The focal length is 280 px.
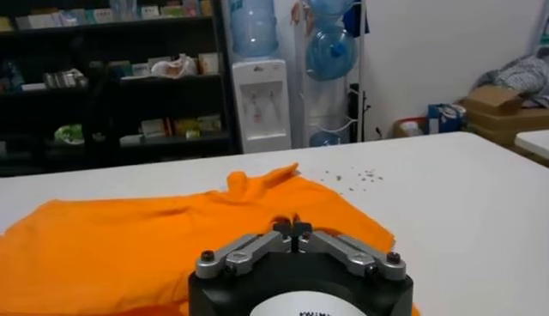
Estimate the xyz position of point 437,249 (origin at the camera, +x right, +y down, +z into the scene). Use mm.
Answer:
(183, 103, 319)

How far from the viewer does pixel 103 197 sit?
1.629 ft

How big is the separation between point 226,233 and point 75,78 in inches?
68.58

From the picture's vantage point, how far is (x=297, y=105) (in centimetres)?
186.9

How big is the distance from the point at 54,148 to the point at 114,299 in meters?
1.816

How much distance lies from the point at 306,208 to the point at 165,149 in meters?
1.755

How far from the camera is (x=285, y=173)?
0.498 meters

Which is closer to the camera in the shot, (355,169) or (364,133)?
(355,169)

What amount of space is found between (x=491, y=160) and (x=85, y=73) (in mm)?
1458

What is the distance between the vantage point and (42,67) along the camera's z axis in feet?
5.716

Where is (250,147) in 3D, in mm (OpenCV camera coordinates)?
(-168, -72, 1705)

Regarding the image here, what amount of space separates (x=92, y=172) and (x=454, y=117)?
200.6 centimetres

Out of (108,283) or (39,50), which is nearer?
(108,283)

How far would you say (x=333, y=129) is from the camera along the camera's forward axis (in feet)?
6.787

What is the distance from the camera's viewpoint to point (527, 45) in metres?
1.965

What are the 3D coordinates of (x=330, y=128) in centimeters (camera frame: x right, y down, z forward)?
(38.9, -22.6, 207.0)

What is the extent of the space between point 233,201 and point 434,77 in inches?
81.76

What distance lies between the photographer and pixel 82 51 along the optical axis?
1.153 m

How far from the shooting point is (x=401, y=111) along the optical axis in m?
2.084

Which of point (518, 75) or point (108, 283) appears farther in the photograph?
point (518, 75)

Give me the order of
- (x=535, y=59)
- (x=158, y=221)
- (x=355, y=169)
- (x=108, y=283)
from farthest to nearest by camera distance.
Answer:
1. (x=535, y=59)
2. (x=355, y=169)
3. (x=158, y=221)
4. (x=108, y=283)

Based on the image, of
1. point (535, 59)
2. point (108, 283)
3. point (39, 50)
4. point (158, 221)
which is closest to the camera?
point (108, 283)

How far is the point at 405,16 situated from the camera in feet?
6.035
